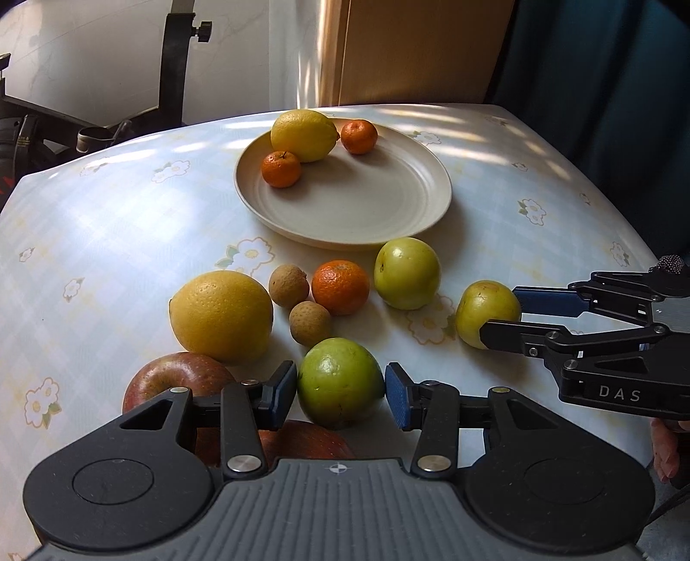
Question: Looking at this photo directly, which side of the picture is the lemon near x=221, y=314 on, left or right?
Answer: left

Question: If I exchange the positions of the green apple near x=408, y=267 and the lemon, which way does the lemon travel in this photo, left or right?
Answer: right

